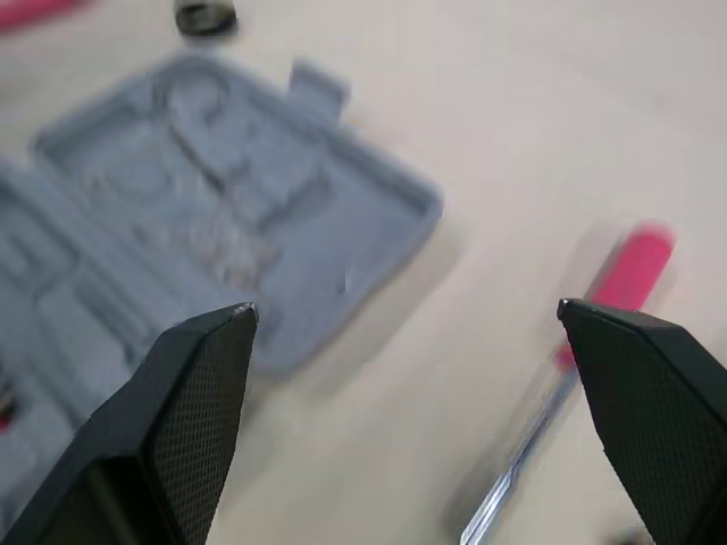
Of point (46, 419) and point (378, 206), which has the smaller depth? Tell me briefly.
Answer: Pretty sure it's point (46, 419).
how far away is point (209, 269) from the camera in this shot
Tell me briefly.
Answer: 8.3 in, roughly.
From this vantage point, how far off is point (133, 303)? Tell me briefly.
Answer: It's about 7.6 in away.
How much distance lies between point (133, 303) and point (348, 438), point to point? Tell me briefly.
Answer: Close to 4.3 in.
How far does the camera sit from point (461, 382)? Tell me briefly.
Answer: Around 7.8 in.
